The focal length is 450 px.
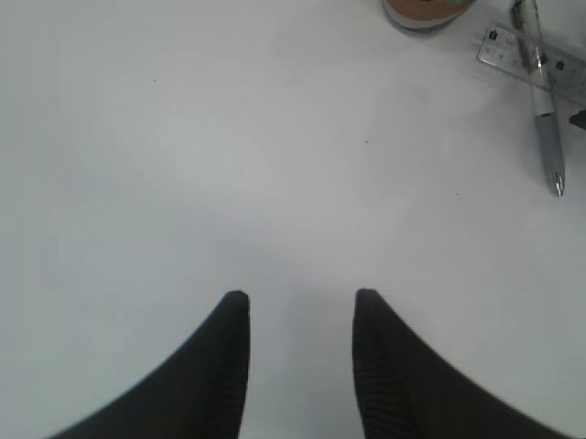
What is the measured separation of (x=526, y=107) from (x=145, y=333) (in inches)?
11.68

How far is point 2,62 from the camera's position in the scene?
289mm

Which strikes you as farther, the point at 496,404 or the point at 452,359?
the point at 452,359

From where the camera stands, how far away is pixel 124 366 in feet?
0.95

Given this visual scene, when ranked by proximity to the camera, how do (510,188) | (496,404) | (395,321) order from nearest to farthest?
(496,404)
(395,321)
(510,188)

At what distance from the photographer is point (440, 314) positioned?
304 millimetres

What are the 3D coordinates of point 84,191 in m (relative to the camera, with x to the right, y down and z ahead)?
(-0.134, -0.008, 0.291)

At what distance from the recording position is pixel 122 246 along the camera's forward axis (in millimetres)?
292

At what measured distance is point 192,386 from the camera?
0.07 m

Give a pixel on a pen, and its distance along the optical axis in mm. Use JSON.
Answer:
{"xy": [547, 127], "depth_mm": 304}

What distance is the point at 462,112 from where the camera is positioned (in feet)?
1.01

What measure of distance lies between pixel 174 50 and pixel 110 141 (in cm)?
7.2

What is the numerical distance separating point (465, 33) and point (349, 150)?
0.11 m

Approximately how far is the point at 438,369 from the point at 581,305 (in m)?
0.29

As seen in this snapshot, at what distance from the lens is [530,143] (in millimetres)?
311

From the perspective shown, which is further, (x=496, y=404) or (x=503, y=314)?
(x=503, y=314)

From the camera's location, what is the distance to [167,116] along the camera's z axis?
296 mm

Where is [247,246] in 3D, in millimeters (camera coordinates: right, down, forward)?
(-30, 28, 297)
